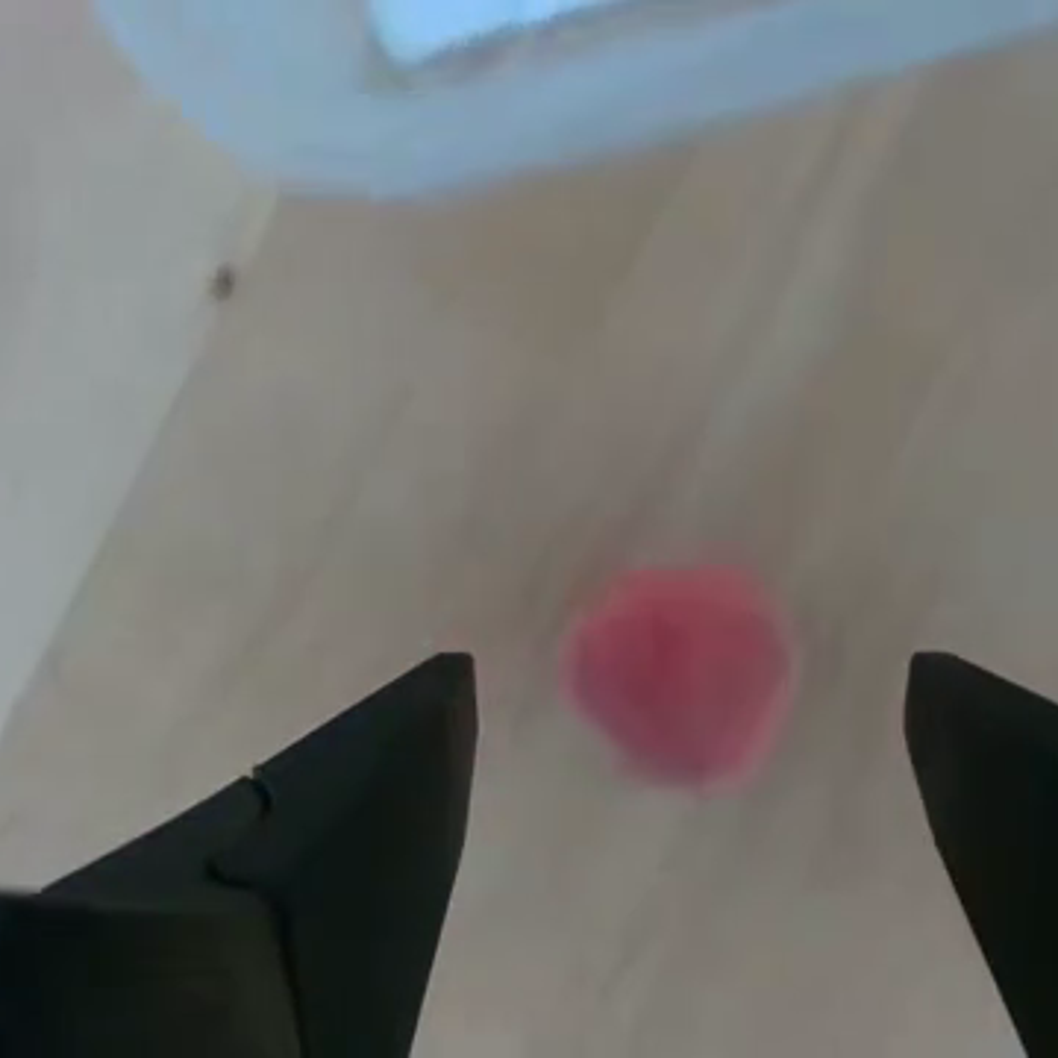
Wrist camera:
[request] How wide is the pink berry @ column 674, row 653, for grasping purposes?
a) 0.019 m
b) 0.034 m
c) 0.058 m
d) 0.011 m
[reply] b
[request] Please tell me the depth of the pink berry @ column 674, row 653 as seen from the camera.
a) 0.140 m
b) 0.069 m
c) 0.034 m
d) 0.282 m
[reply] a
